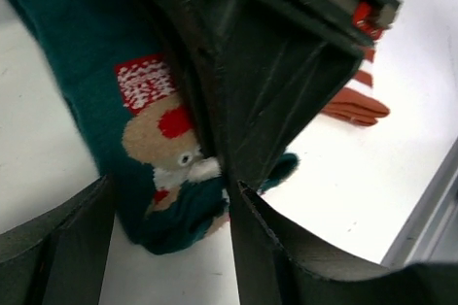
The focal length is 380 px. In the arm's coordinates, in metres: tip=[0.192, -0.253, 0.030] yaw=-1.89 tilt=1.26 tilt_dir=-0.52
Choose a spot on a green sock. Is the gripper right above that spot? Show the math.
Green sock: pixel (61, 23)
Going straight down, the gripper lands at: (155, 192)
Error right in the image: about -0.047 m
Error up in the image: about 0.062 m
Image right, in the arm's axes = (cos(yaw), sin(yaw)) = (cos(-1.89), sin(-1.89)) = (-0.314, -0.949)
Image up, in the arm's axes = (-sin(yaw), cos(yaw)) = (0.949, -0.314)
Move = error right * image right + error up * image up = -0.047 * (-0.314, -0.949) + 0.062 * (0.949, -0.314) = (0.074, 0.025) m
Target = tip + move = (0.192, -0.253) + (0.074, 0.025) = (0.266, -0.228) m
Distance to move = sqrt(0.074^2 + 0.025^2) = 0.078 m
Lined up (within 0.02 m)? 0.078 >= 0.02, so no
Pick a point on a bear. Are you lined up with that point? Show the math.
Bear: pixel (154, 140)
Going straight down, the gripper lands at: (155, 192)
Error right in the image: about -0.004 m
Error up in the image: about 0.022 m
Image right, in the arm's axes = (cos(yaw), sin(yaw)) = (cos(-1.89), sin(-1.89)) = (-0.314, -0.949)
Image up, in the arm's axes = (-sin(yaw), cos(yaw)) = (0.949, -0.314)
Move = error right * image right + error up * image up = -0.004 * (-0.314, -0.949) + 0.022 * (0.949, -0.314) = (0.022, -0.003) m
Target = tip + move = (0.192, -0.253) + (0.022, -0.003) = (0.214, -0.256) m
Distance to move = sqrt(0.022^2 + (-0.003)^2) = 0.022 m
Lined up (within 0.02 m)? 0.022 >= 0.02, so no
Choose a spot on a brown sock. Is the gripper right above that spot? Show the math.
Brown sock: pixel (355, 106)
Going straight down, the gripper lands at: (155, 192)
Error right in the image: about 0.138 m
Error up in the image: about 0.071 m
Image right, in the arm's axes = (cos(yaw), sin(yaw)) = (cos(-1.89), sin(-1.89)) = (-0.314, -0.949)
Image up, in the arm's axes = (-sin(yaw), cos(yaw)) = (0.949, -0.314)
Move = error right * image right + error up * image up = 0.138 * (-0.314, -0.949) + 0.071 * (0.949, -0.314) = (0.024, -0.153) m
Target = tip + move = (0.192, -0.253) + (0.024, -0.153) = (0.216, -0.406) m
Distance to move = sqrt(0.024^2 + (-0.153)^2) = 0.155 m
Lined up (within 0.02 m)? 0.155 >= 0.02, so no
